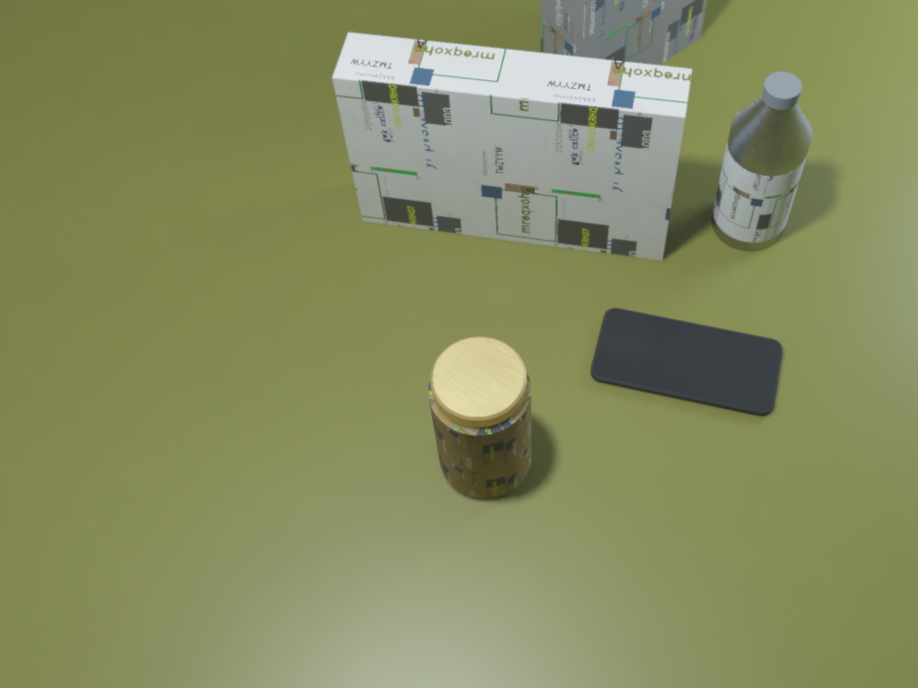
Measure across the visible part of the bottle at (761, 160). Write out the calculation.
Real size ≈ 6.7 cm
Edge pixels: (726, 150), (801, 172)
Apparent size = √((801 - 726)² + (172 - 150)²) = 78 px
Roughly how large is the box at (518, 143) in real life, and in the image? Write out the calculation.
Real size ≈ 29.1 cm
Edge pixels: (342, 120), (677, 164)
Apparent size = √((677 - 342)² + (164 - 120)²) = 338 px
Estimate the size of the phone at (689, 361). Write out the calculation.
Real size ≈ 15.9 cm
Edge pixels: (597, 343), (777, 379)
Apparent size = √((777 - 597)² + (379 - 343)²) = 184 px
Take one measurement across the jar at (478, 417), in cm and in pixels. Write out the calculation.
Real size ≈ 7.4 cm
Edge pixels: (432, 418), (529, 416)
Apparent size = √((529 - 432)² + (418 - 416)²) = 97 px
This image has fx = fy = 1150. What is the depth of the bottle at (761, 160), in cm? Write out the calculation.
Distance from the camera = focal length · real size / apparent size = 1150 · 6.7 / 78 = 98.8 cm
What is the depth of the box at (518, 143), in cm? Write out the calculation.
Distance from the camera = focal length · real size / apparent size = 1150 · 29.1 / 338 = 99.0 cm
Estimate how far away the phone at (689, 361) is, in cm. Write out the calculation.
Distance from the camera = focal length · real size / apparent size = 1150 · 15.9 / 184 = 99.4 cm
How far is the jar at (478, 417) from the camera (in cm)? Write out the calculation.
Distance from the camera = focal length · real size / apparent size = 1150 · 7.4 / 97 = 87.7 cm
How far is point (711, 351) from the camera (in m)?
1.02
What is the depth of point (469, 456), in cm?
89.7
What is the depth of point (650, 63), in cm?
120.0
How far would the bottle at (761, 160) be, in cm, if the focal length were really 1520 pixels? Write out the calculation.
Distance from the camera = focal length · real size / apparent size = 1520 · 6.7 / 78 = 130.6 cm
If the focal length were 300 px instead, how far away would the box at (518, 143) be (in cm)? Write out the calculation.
Distance from the camera = focal length · real size / apparent size = 300 · 29.1 / 338 = 25.8 cm
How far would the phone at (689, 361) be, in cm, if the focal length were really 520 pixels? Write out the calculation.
Distance from the camera = focal length · real size / apparent size = 520 · 15.9 / 184 = 44.9 cm
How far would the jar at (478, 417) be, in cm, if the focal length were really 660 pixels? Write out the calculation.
Distance from the camera = focal length · real size / apparent size = 660 · 7.4 / 97 = 50.4 cm
